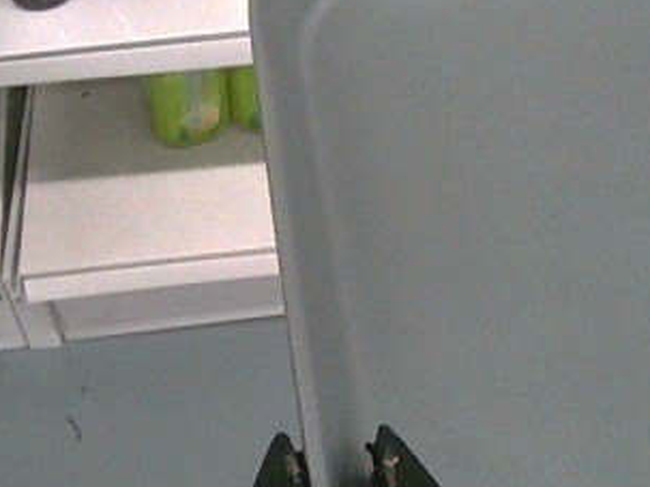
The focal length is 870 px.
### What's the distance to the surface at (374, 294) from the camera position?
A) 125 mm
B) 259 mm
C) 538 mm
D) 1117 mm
A

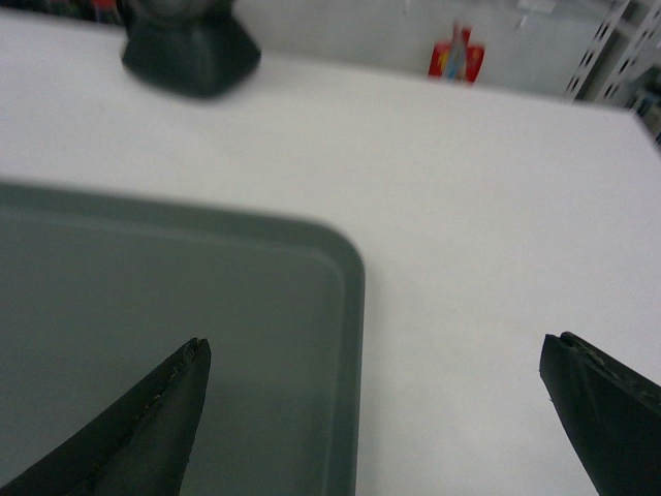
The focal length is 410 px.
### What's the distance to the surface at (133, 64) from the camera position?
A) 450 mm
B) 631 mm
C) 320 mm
C

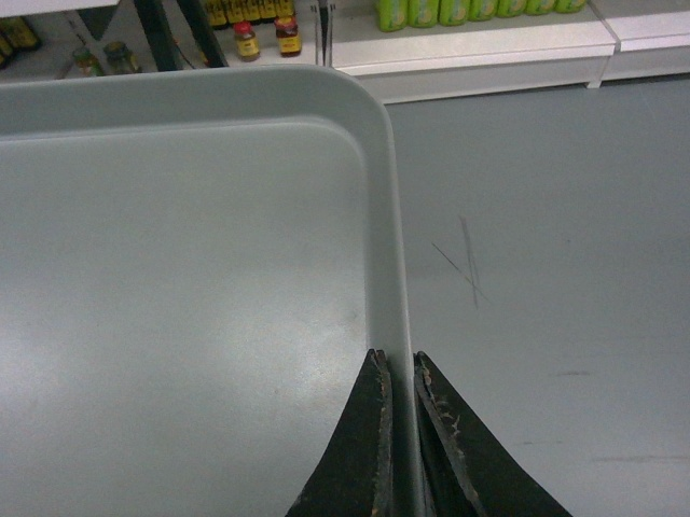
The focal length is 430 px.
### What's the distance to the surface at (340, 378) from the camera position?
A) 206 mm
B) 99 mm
B

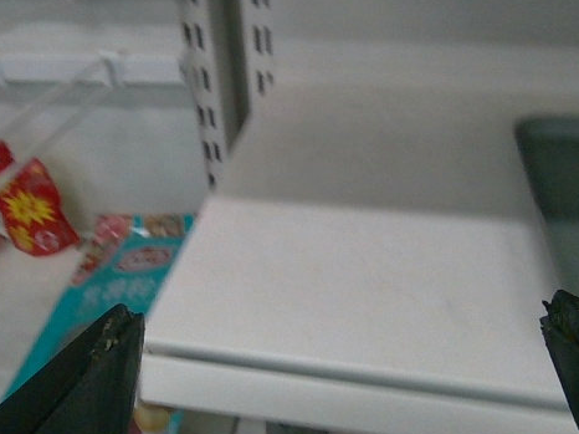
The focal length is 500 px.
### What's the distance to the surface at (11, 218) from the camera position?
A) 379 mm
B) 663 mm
B

